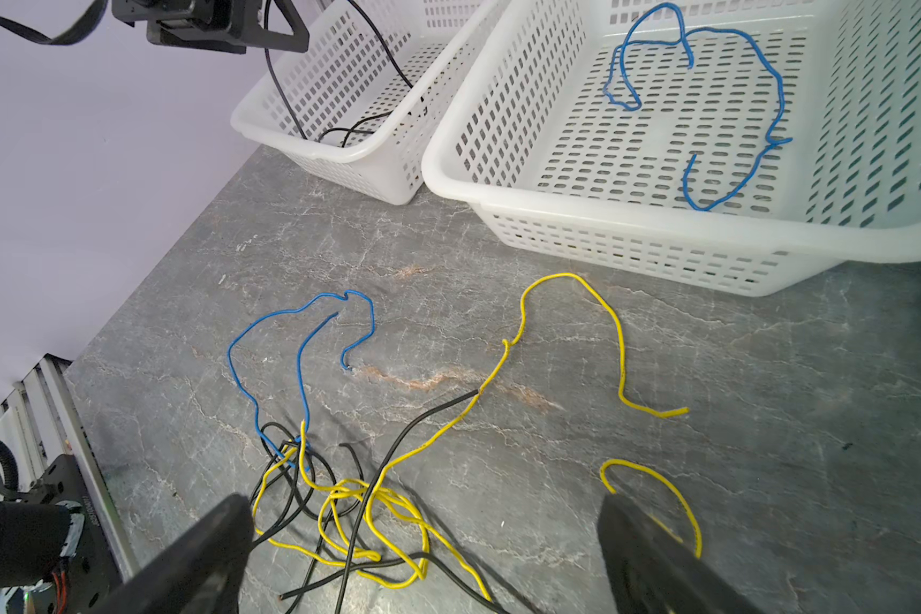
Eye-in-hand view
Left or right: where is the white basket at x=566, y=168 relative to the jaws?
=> Right.
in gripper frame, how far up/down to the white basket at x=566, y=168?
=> Up by 1.8 in.
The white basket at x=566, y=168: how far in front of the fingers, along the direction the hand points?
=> 11.6 in.
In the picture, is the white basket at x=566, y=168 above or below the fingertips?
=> Above.
